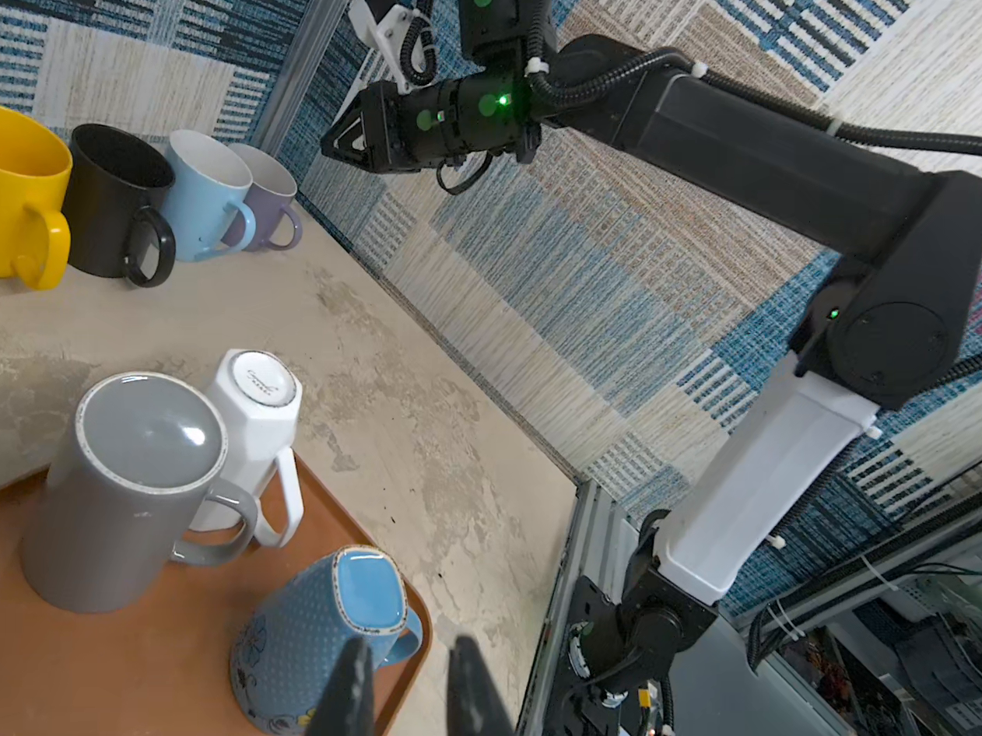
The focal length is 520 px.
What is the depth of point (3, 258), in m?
0.40
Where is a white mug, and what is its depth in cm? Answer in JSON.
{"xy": [256, 390], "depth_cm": 34.1}
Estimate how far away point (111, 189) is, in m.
0.43
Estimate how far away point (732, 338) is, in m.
0.66
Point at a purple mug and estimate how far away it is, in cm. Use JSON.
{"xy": [271, 193], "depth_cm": 58.9}
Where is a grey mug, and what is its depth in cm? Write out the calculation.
Position in the image: (131, 478)
Edge pixels: (28, 529), (227, 444)
Size in pixels = √((227 − 28)² + (529 − 444)²) = 216 px
Physical size ≈ 11.4 cm
Depth = focal length × physical size / size in pixels = 520 × 11.4 / 216 = 27.4 cm
